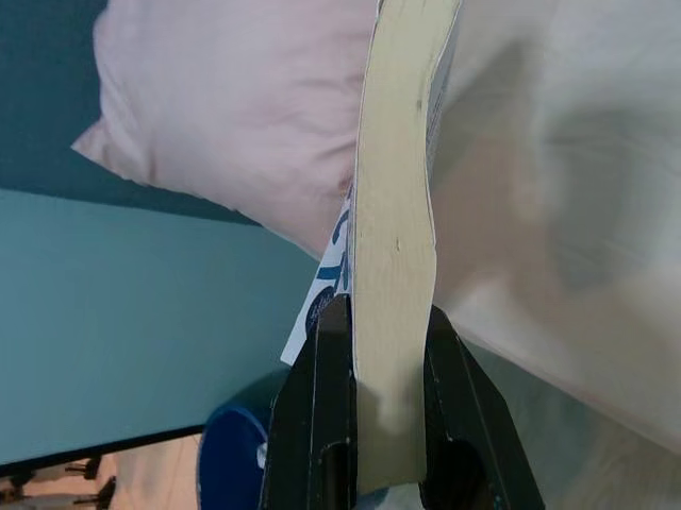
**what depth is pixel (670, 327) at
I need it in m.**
0.21 m.

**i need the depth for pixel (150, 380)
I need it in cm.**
81 cm.

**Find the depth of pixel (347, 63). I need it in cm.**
32 cm.

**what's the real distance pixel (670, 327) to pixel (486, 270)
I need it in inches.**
4 in.

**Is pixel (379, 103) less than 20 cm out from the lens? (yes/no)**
Yes.

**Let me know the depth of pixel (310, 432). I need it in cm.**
6 cm.

